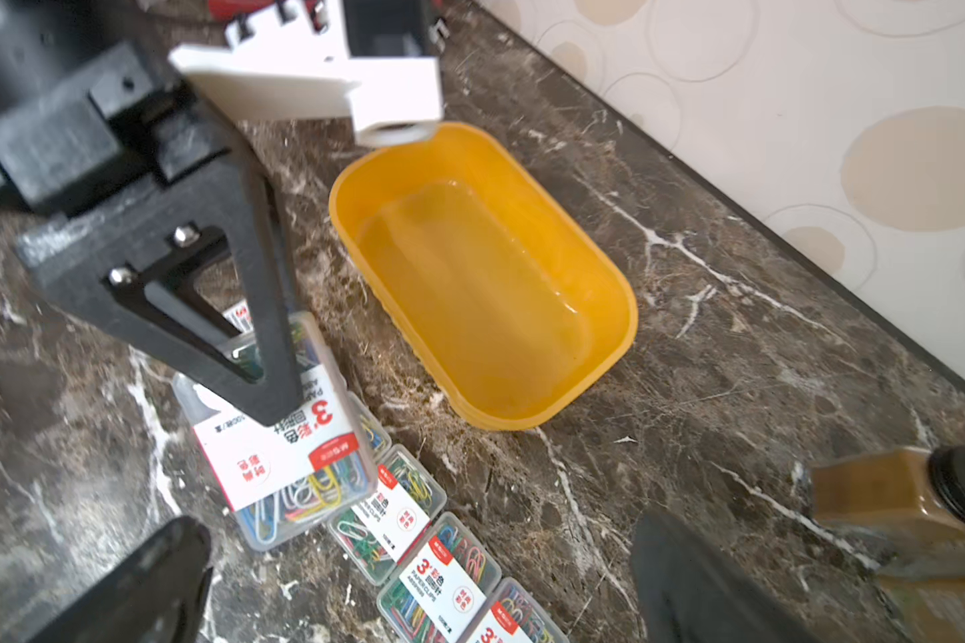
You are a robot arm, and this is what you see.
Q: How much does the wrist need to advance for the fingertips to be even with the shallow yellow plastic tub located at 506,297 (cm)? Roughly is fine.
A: 29 centimeters
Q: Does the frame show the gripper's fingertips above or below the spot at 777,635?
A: Above
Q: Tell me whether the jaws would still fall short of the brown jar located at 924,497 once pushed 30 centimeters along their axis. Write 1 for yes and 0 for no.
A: 0
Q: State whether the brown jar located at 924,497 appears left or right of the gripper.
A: Right
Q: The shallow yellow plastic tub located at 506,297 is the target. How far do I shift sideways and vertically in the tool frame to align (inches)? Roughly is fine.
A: 3 inches to the right and 4 inches down
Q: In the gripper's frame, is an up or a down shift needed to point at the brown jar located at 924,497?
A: Down
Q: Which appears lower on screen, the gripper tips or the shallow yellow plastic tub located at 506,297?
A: The gripper tips
